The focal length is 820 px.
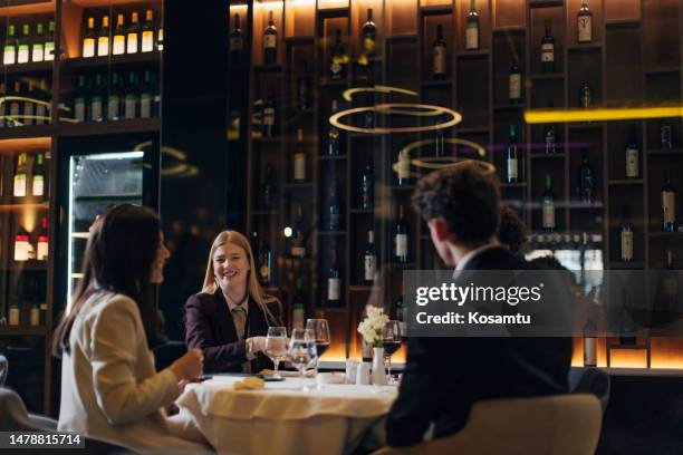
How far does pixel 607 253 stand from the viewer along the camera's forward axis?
463 cm

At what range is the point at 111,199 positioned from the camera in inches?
198

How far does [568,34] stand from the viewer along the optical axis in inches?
188

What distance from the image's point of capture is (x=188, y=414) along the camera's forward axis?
2676 millimetres

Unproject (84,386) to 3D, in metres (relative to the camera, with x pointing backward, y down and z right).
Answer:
(-2.06, 0.40, -0.65)

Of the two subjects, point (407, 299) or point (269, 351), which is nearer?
point (269, 351)

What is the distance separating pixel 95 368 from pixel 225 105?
3073mm

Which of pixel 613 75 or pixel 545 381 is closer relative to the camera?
pixel 545 381

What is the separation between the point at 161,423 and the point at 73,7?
3832mm

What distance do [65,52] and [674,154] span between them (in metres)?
3.76

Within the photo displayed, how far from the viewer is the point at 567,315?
7.13 feet

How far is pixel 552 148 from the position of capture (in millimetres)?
4695

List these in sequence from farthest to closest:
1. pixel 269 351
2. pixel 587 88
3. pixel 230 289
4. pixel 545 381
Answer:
pixel 587 88
pixel 230 289
pixel 269 351
pixel 545 381

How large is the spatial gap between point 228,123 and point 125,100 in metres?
0.72

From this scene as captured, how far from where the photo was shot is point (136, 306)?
211 centimetres

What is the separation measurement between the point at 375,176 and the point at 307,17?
113 cm

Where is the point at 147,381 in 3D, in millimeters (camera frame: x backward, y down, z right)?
(-2107, 399, -499)

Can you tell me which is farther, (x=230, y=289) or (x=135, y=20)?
(x=135, y=20)

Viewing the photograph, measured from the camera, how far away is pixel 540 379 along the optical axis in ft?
6.07

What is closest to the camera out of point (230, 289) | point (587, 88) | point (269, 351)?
point (269, 351)

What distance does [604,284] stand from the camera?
4.64m

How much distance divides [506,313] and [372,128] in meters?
1.49

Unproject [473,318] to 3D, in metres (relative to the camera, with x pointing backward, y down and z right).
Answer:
(-4.62, 0.51, 0.75)
